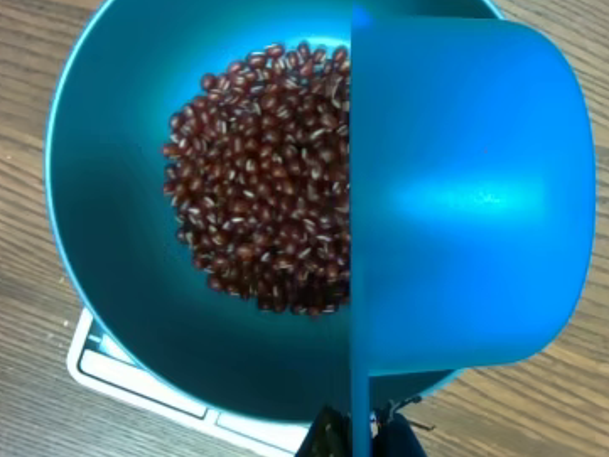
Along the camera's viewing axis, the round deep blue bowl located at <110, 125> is 0.208 m out.
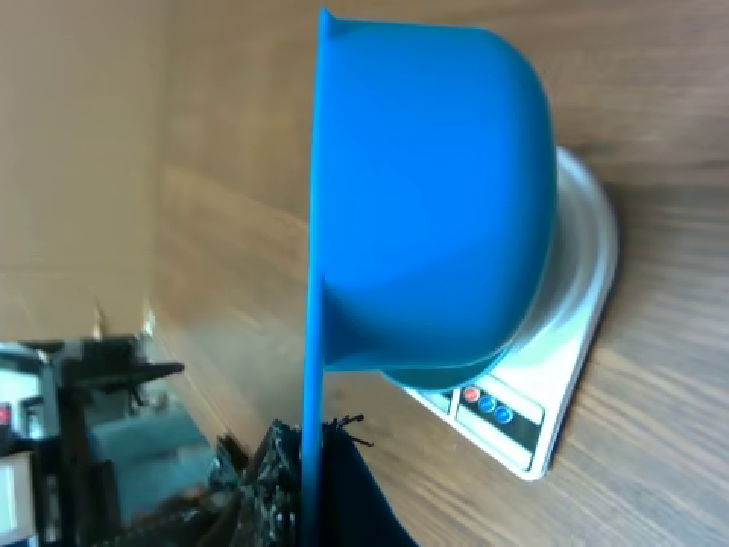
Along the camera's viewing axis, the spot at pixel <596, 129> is 0.319 m out.
